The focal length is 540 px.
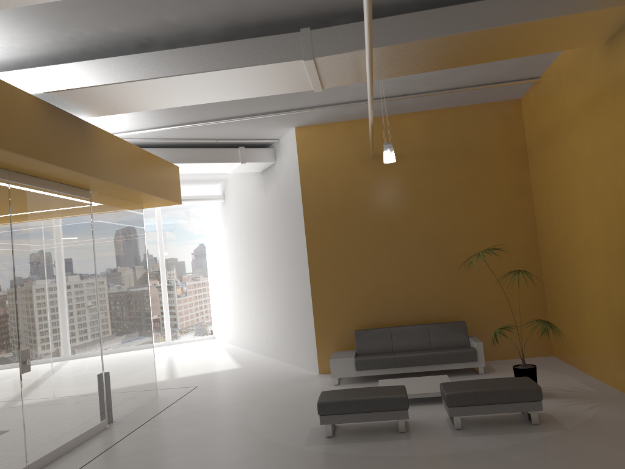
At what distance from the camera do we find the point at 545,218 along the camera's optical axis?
349 inches

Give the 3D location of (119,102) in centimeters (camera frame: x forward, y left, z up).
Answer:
(635, 226, 154)

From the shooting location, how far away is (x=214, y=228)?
16143 millimetres

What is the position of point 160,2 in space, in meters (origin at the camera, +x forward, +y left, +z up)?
(5.07, 1.42, 2.17)

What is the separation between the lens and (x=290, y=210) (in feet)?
34.2

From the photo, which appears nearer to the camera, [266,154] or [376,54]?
[376,54]

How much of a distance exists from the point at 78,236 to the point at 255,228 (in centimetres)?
561

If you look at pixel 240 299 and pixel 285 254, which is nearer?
pixel 285 254

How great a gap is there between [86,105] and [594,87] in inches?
238

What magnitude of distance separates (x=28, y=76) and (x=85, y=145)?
3.40ft

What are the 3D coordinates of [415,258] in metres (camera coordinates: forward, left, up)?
(9.59, -1.82, -0.42)

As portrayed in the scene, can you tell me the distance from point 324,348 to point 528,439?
4.76m

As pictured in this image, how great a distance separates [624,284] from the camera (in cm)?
631

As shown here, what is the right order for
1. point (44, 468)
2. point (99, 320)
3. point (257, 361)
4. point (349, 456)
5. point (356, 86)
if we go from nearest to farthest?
point (349, 456) < point (44, 468) < point (99, 320) < point (356, 86) < point (257, 361)

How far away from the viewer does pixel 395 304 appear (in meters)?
9.59

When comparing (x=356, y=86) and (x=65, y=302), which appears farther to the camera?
(x=356, y=86)

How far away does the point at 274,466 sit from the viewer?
17.4 ft

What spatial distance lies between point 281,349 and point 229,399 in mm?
3123

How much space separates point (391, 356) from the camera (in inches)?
335

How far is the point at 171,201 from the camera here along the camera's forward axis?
30.8 ft

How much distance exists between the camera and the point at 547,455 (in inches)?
193

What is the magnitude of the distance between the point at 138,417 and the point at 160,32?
531 cm

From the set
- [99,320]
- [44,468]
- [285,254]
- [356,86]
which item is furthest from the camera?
[285,254]
